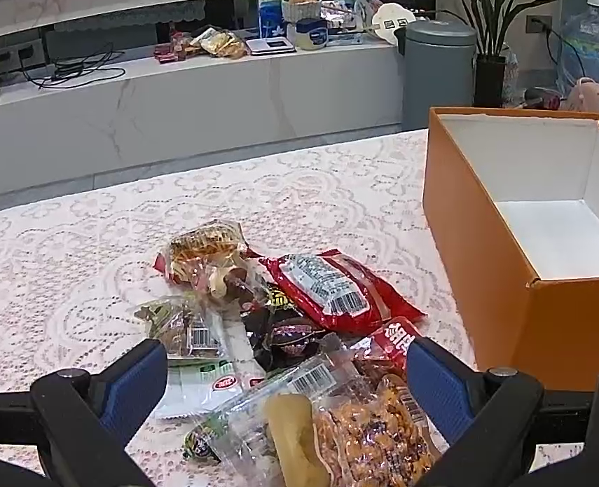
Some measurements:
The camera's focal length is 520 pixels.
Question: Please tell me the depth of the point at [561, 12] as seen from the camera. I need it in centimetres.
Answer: About 208.6 centimetres.

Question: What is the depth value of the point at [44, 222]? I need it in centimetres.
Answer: About 58.1 centimetres.

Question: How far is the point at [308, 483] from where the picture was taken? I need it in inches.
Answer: About 10.3 inches.

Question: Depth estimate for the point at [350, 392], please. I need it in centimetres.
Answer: About 32.4 centimetres.

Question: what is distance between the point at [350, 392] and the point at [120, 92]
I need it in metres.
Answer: About 1.428 metres.

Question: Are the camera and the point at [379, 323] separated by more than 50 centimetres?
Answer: No.

